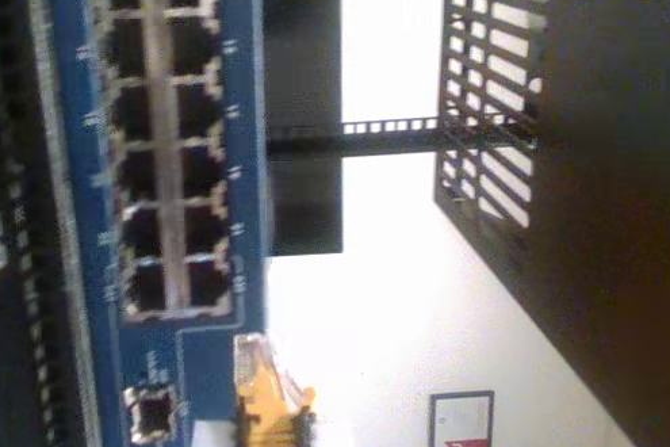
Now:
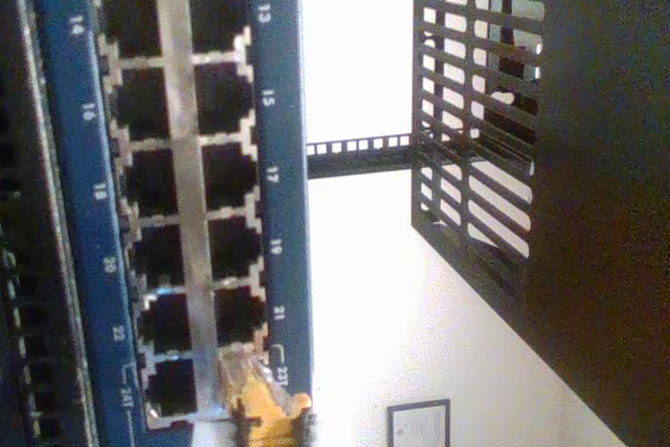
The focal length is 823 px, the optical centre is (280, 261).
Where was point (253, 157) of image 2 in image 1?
[217, 96]
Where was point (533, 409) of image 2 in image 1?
[579, 406]
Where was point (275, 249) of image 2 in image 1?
[235, 174]
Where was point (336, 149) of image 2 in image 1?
[373, 129]
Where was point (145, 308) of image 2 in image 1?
[126, 218]
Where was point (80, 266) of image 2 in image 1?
[73, 179]
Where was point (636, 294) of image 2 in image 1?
[612, 260]
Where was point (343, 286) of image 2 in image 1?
[390, 271]
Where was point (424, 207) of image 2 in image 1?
[445, 184]
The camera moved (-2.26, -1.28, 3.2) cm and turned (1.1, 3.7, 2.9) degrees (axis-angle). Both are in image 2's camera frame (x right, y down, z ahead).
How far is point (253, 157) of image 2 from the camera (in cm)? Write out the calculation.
In image 1: (217, 96)
Lens distortion: small
Without the rotation = (217, 96) rotated by (-1.1, -3.7, -2.9) degrees = (156, 116)
Disparity in x = 156 − 253 = -97 px
Pixels from centre = 156 − 280 = -124 px
Depth = (focal length × move right − pixels from centre × move ahead) ÷ disparity = (823 × (-2.26) − (-124) × 3.2) ÷ (-97) = (-1859.98 − (-396.8)) ÷ (-97) = -1463.18 ÷ (-97) = 15.1 cm
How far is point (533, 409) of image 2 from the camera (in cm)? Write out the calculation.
In image 1: (579, 406)
Lens distortion: small
Without the rotation = (579, 406) rotated by (-1.1, -3.7, -2.9) degrees = (528, 405)
Disparity in x = 528 − 533 = -5 px, too small to triangulate
Depth ≈ 416.6 cm
